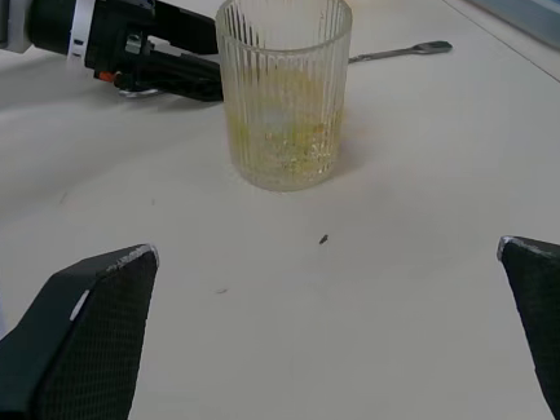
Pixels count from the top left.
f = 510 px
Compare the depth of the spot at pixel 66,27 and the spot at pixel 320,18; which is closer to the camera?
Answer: spot at pixel 320,18
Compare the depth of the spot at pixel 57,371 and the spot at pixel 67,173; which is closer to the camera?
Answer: spot at pixel 57,371
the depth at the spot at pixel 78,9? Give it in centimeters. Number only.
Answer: 30.6
